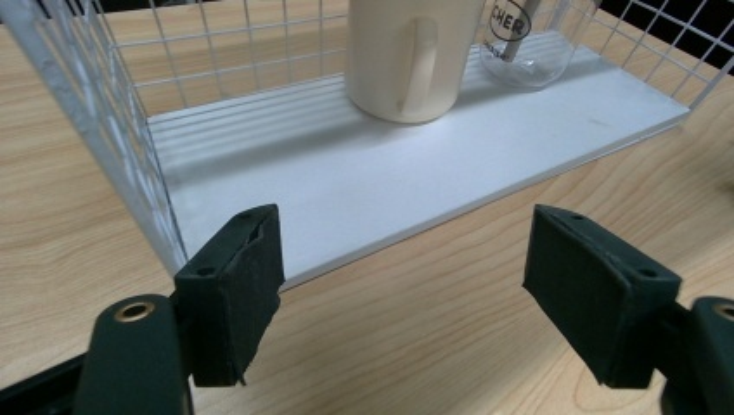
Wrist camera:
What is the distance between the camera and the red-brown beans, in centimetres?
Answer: No red-brown beans in this image
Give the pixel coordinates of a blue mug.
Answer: Can't see any blue mug
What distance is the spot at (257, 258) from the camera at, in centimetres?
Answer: 8.3 cm
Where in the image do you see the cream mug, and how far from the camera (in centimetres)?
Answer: (412, 57), 20.0 cm
